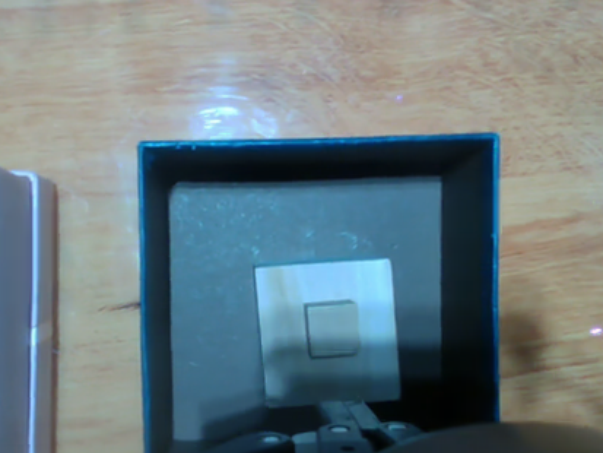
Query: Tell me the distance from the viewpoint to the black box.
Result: approximately 29.6 centimeters
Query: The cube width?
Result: approximately 2.1 centimeters
